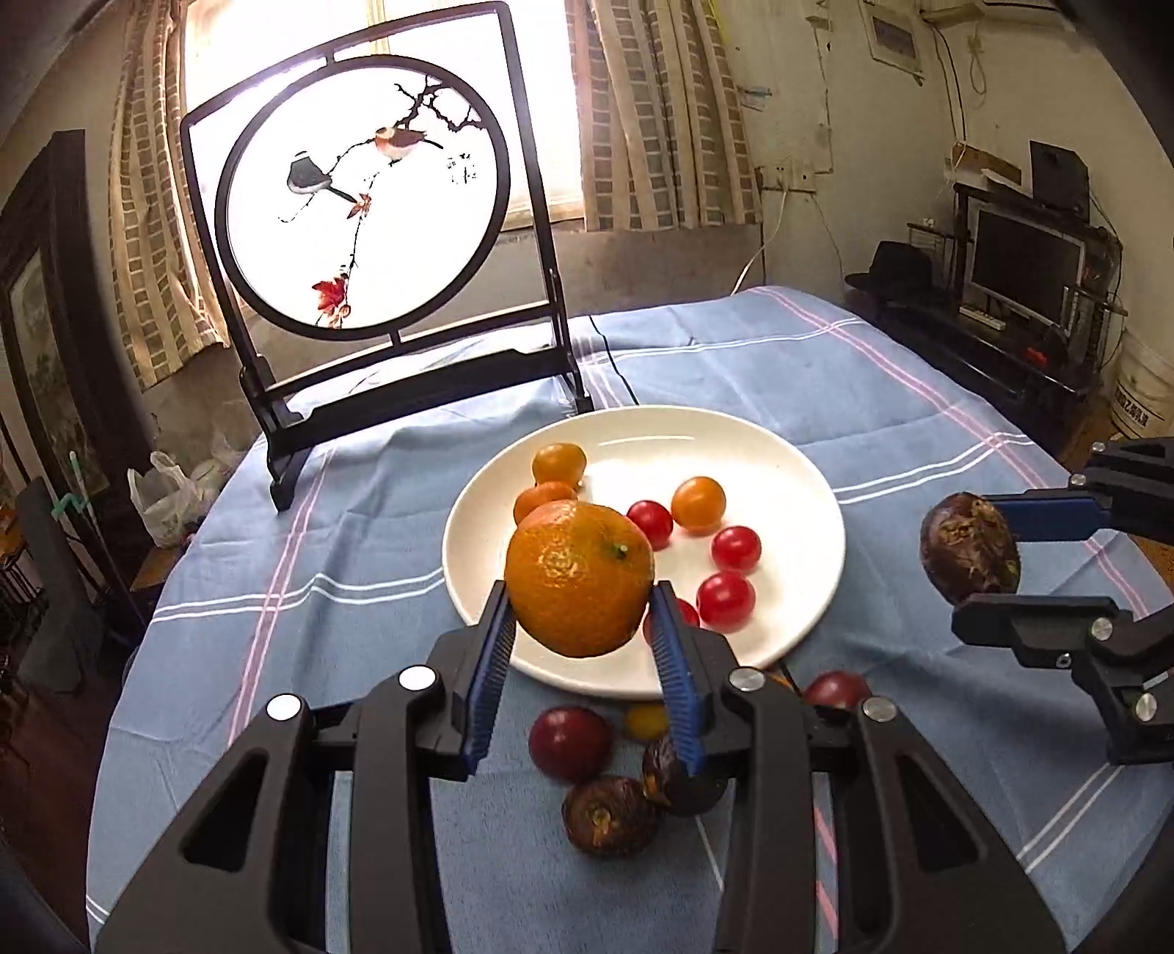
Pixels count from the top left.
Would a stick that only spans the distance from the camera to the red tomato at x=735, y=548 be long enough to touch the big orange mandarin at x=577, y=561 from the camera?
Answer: yes
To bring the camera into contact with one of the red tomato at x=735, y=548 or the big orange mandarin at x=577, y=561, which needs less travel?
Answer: the big orange mandarin
